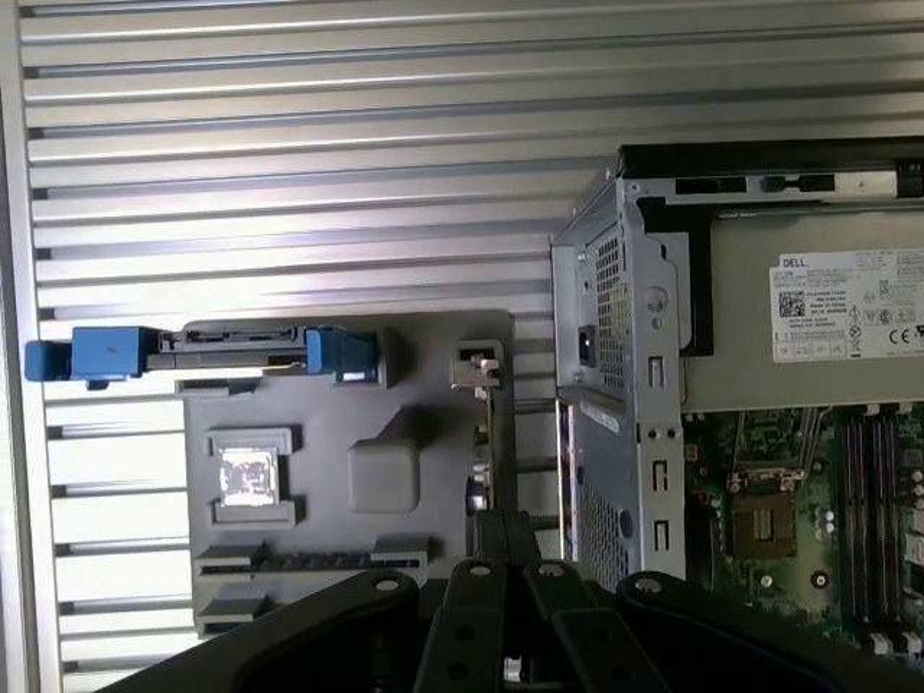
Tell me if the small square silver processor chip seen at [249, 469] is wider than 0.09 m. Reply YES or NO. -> NO.
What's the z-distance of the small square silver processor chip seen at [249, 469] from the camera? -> 36.0 cm.
